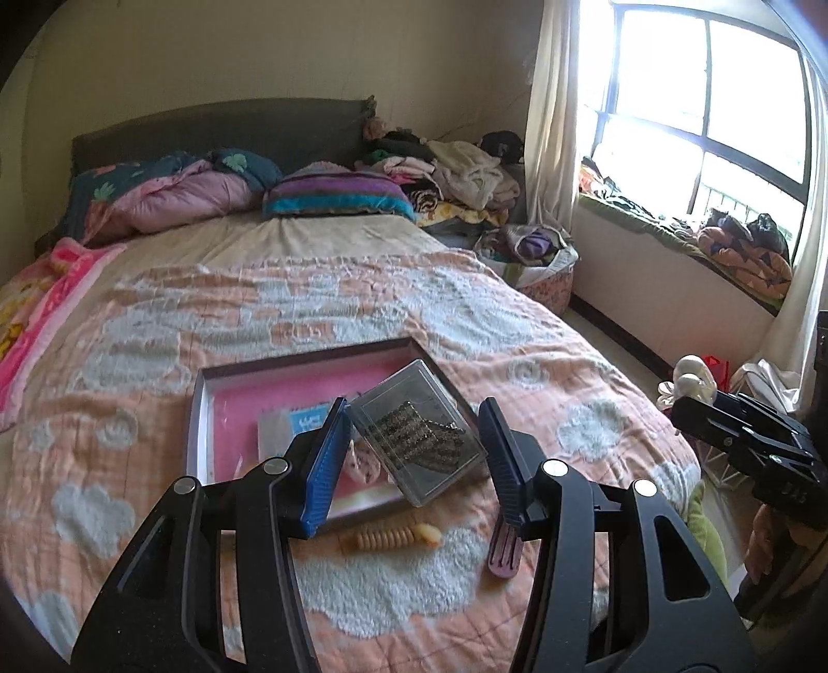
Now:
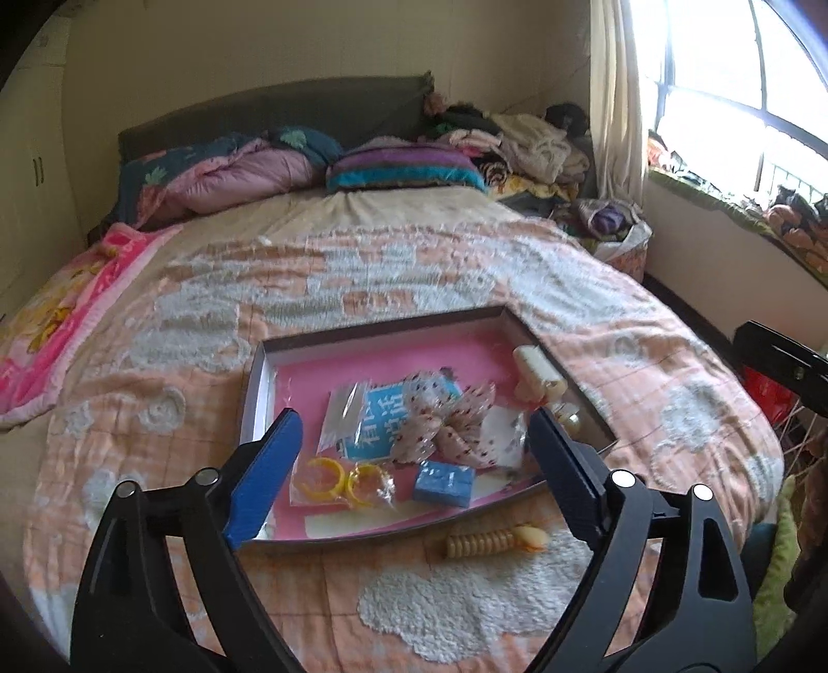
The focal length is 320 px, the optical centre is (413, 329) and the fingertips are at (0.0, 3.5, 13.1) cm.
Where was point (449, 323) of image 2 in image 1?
[363, 353]
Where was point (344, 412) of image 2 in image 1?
[274, 432]
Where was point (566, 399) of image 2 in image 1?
[460, 420]
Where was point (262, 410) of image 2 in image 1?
[203, 430]
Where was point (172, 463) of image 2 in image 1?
[130, 476]
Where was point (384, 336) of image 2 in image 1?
[306, 365]
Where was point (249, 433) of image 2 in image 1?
[194, 449]
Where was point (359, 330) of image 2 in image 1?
[284, 359]
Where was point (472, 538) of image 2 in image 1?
[378, 534]
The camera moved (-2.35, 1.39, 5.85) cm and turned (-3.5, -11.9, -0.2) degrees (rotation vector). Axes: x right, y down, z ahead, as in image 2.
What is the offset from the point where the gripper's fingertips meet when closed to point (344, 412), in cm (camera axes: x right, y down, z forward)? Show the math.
In image 1: (274, 432)
Lens distortion: too large to triangulate
Estimated depth ≈ 28.0 cm
Right of the camera ≈ -6.3 cm
Down from the camera ≈ 7.6 cm
Offset = (right, down, depth) - fingertips = (-6.3, 7.6, 28.0) - (0.0, 3.5, 13.1) = (-6.3, 4.1, 14.9) cm
Between the fingers? no
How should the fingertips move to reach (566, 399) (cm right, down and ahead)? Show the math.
In image 1: (460, 420)
Lens distortion: too large to triangulate
Estimated depth ≈ 28.5 cm
Right of the camera ≈ 15.2 cm
Down from the camera ≈ 6.9 cm
Offset = (right, down, depth) - fingertips = (15.2, 6.9, 28.5) - (0.0, 3.5, 13.1) = (15.2, 3.4, 15.4) cm
Between the fingers? no
